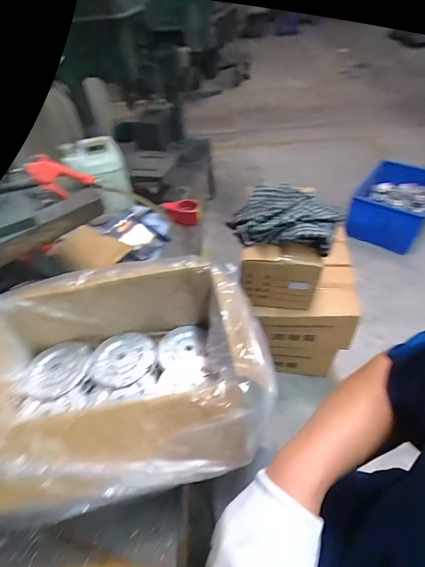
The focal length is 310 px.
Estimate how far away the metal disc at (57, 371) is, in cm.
65.5
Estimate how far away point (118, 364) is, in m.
0.662
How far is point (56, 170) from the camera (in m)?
0.627
